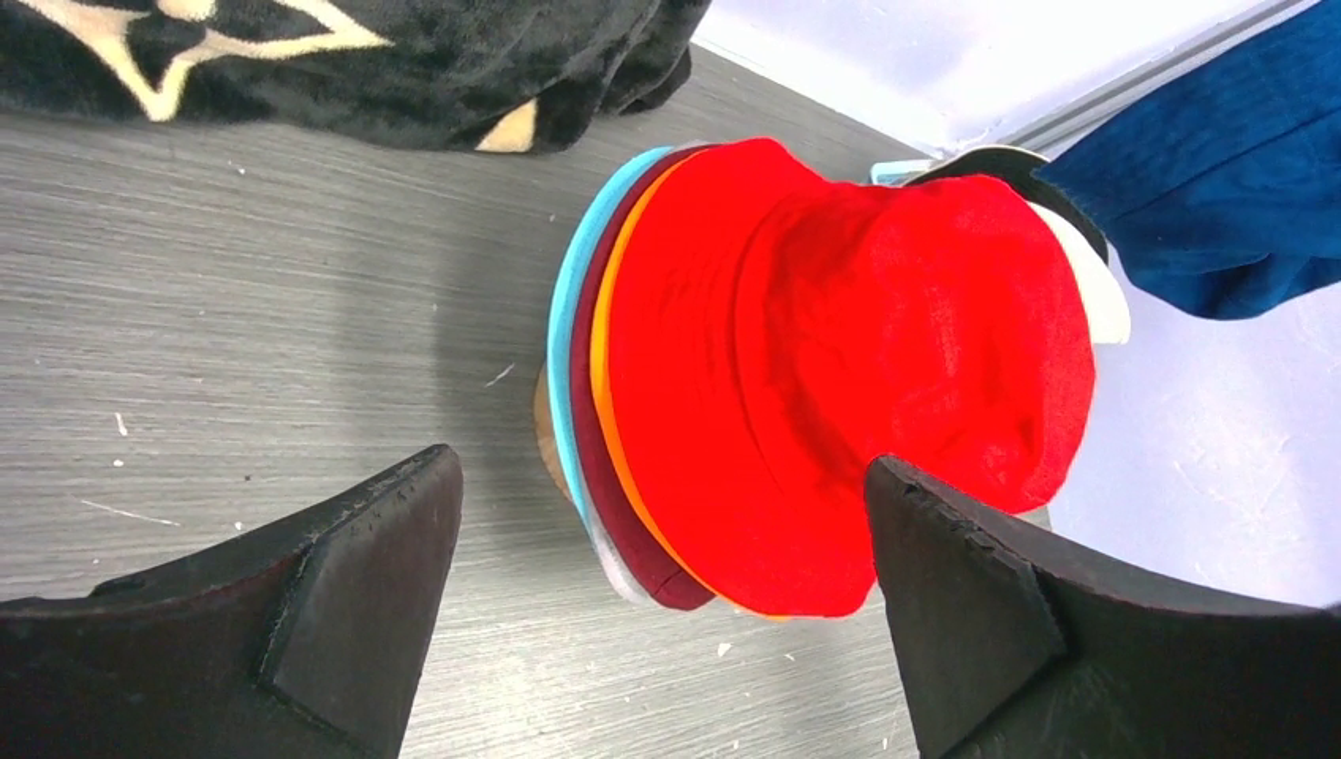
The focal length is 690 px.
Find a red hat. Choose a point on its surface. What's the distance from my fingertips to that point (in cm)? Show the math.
Where the fingertips would meet: pixel (658, 465), depth ≈ 14.9 cm
Red hat: pixel (849, 324), depth ≈ 25.2 cm
Ahead = object depth - fingertip depth = 25.2 - 14.9 = 10.3 cm
Right of the fingertips ≈ 6.9 cm
Down from the fingertips ≈ -3.9 cm
Total distance = √(ahead² + right² + down²) = √(10.3² + 6.9² + (-3.9)²) = 13.0 cm
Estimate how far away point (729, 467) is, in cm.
28.2
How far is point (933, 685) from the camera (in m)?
0.110
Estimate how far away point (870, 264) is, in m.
0.252
